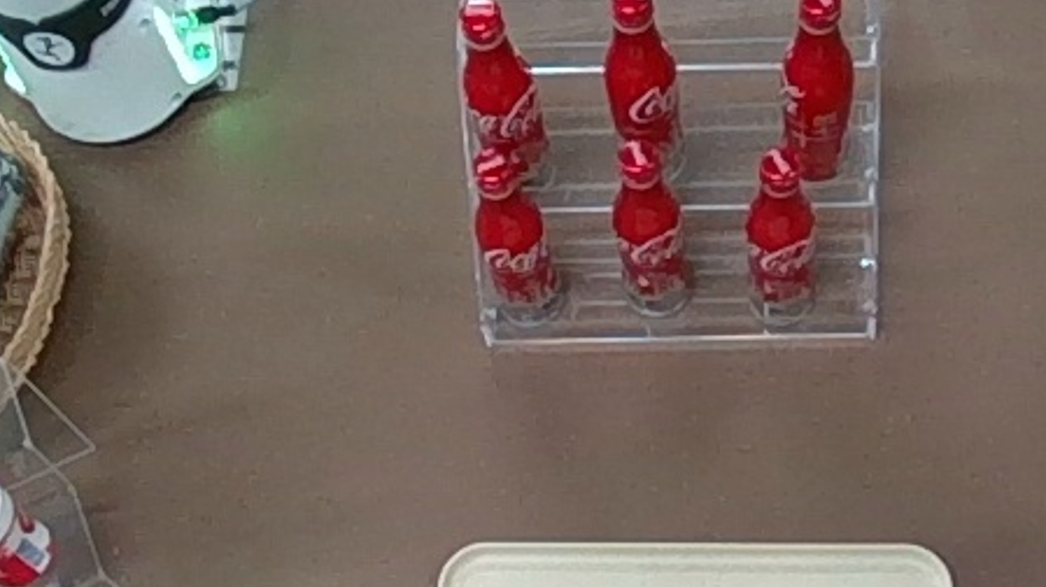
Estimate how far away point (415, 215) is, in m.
1.25
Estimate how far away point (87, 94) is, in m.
1.25
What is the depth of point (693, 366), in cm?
118.8
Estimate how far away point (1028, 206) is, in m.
1.23
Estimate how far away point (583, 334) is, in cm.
119.9
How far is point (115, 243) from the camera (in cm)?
125.2
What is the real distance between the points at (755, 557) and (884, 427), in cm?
14.3
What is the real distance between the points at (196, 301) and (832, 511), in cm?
53.9
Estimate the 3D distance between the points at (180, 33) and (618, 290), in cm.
43.6
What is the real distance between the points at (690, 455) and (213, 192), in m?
0.47
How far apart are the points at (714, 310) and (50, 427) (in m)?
0.52
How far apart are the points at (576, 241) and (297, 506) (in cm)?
30.5
